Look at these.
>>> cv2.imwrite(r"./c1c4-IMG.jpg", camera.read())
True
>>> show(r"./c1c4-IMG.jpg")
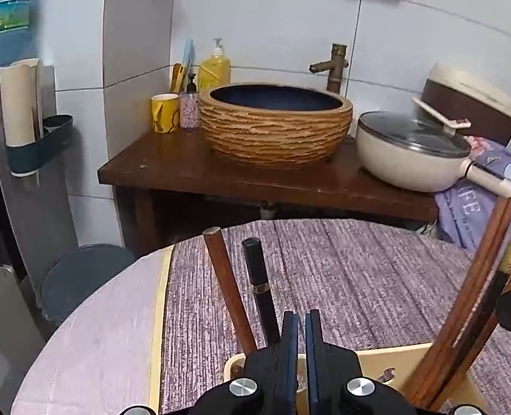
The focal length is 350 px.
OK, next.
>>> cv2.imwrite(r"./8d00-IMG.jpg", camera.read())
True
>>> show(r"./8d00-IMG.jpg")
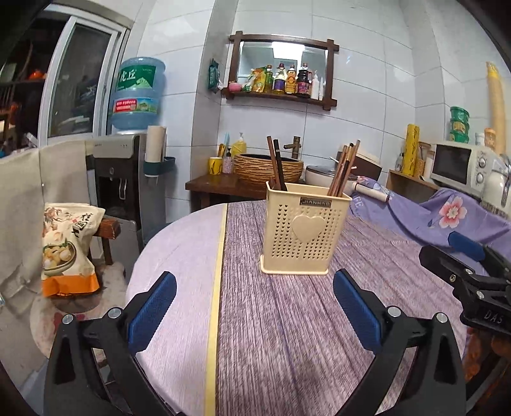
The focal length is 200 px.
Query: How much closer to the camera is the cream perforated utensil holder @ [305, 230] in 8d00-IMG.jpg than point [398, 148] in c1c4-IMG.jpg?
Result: 34.7 cm
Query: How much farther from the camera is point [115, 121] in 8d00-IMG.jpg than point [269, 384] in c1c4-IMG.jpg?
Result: 62.3 cm
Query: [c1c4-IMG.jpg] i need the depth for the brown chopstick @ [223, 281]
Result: approximately 14.3 cm
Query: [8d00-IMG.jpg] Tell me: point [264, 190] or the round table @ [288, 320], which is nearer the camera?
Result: the round table @ [288, 320]
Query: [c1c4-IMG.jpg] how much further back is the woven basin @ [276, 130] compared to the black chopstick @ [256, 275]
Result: approximately 55.5 cm
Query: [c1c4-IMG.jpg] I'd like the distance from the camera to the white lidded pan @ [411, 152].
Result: approximately 65.3 cm
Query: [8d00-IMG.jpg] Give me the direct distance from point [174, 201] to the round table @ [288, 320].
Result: approximately 100.0 cm
